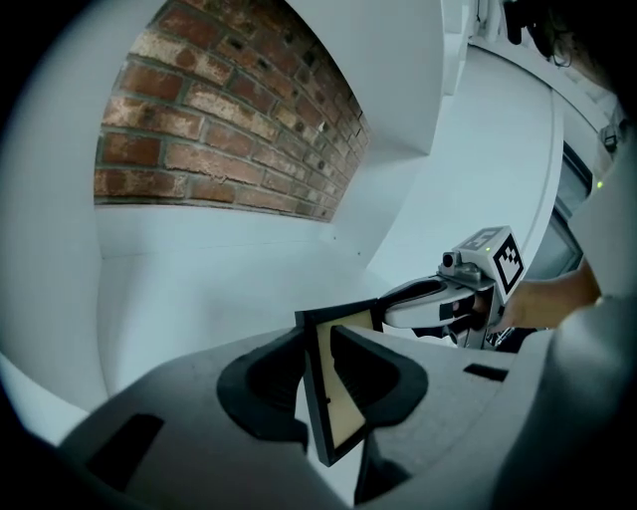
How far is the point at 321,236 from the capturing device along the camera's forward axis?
2.120 feet

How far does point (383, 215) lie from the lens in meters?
0.560

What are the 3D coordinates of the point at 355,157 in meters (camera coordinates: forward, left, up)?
(0.676, -0.177, 0.490)

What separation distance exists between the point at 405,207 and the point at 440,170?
20.1cm

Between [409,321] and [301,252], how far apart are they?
0.361m

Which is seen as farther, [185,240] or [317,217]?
[317,217]

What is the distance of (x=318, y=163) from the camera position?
51.4cm

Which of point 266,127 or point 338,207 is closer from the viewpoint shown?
point 266,127

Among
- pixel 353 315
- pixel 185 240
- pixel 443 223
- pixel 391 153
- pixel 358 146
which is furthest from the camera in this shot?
pixel 358 146

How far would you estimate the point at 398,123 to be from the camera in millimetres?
358

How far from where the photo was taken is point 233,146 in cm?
26.6

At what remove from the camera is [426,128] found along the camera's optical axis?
0.311 metres

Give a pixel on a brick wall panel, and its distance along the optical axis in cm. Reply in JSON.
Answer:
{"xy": [230, 128], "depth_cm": 23.5}

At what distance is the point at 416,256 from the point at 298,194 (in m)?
0.505

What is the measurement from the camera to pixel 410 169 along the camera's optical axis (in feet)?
1.585

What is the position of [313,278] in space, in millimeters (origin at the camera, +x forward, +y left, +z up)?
(363, 19, -59)

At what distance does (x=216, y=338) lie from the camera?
14.3cm

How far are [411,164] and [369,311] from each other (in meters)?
0.595
